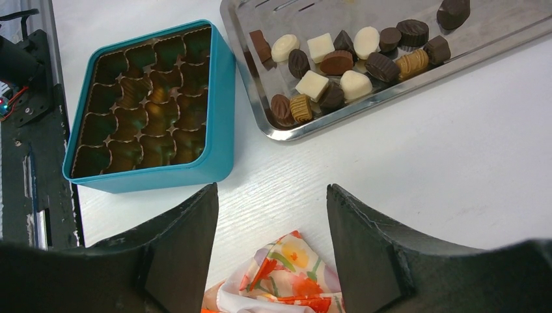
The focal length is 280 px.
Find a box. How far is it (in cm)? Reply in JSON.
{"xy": [163, 177], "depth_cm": 29.2}
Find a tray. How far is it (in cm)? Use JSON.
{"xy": [495, 27], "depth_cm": 28.8}
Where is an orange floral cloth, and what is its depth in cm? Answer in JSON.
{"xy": [286, 280], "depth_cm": 25.4}
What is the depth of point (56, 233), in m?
0.360
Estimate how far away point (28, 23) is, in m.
0.543
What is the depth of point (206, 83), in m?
0.342
